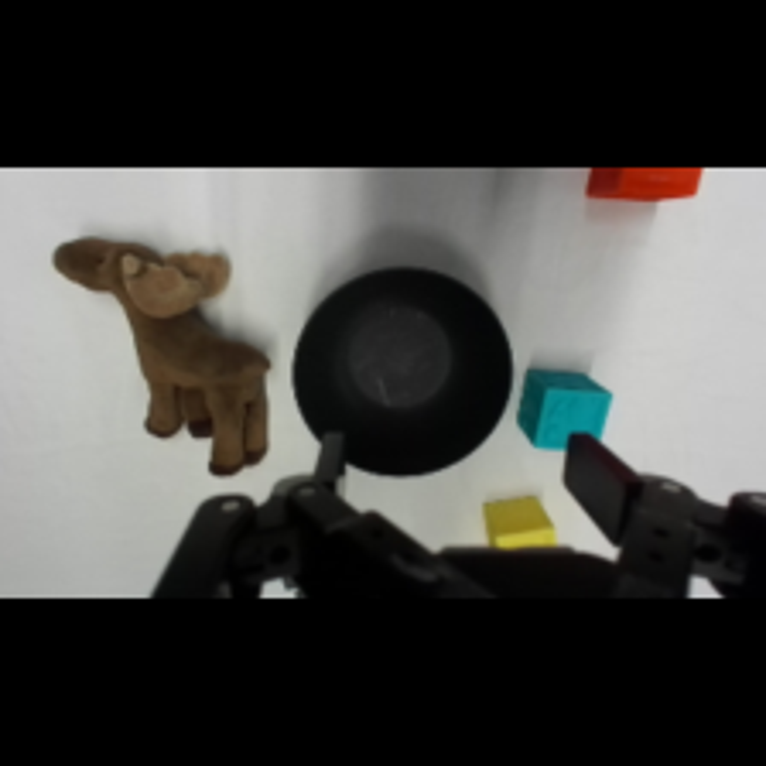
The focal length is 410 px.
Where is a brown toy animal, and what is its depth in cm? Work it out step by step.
Location: (196, 377)
Edges: (129, 243), (254, 464)
Span in the image = sqrt((254 - 129)**2 + (464 - 243)**2) = 254 px
True span ~ 21.5 cm
Depth = focal length * true span / span in the image = 410 * 21.5 / 254 = 34.7 cm
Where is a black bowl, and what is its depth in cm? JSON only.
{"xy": [415, 371], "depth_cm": 38.1}
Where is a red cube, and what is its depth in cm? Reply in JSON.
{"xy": [648, 186], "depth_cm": 29.1}
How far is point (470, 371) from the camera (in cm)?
36.5
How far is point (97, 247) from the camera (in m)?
0.32
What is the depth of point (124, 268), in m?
0.31
